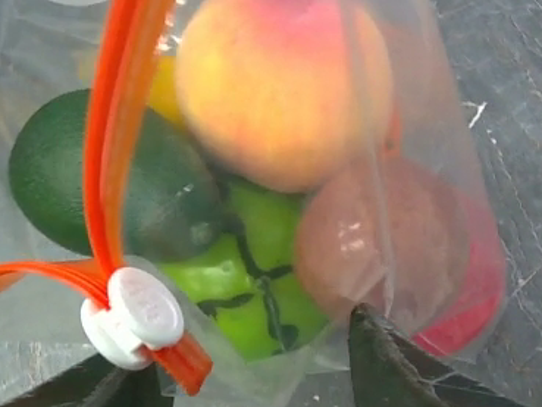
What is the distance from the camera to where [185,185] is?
0.196 m

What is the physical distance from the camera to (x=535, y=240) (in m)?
0.314

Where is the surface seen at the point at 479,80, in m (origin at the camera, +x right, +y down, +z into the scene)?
(0.131, -0.077, 0.366)

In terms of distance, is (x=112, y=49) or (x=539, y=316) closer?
(x=112, y=49)

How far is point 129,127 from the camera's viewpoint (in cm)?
9.6

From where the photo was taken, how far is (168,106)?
20.5 cm

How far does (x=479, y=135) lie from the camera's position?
0.348 meters

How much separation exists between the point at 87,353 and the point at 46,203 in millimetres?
156

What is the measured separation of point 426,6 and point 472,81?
6.8cm

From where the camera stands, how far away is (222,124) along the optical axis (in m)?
0.196

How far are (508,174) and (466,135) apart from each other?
3.5cm

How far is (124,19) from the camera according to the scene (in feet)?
0.299

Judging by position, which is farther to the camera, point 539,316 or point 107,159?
point 539,316

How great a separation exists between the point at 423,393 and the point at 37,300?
298 mm

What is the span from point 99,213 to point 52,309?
0.260 m

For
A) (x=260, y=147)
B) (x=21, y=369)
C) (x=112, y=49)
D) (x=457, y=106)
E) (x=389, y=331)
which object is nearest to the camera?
(x=112, y=49)

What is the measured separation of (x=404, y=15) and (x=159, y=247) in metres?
0.275

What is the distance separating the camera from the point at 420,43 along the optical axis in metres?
0.383

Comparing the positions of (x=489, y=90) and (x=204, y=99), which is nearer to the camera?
(x=204, y=99)

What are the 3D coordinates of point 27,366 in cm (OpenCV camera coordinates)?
(-13.8, 9.2, 31.6)

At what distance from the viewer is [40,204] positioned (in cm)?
19.0

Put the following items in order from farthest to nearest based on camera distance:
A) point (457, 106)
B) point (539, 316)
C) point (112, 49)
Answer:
1. point (457, 106)
2. point (539, 316)
3. point (112, 49)

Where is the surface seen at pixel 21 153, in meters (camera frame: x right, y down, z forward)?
(-0.085, -0.017, 0.196)
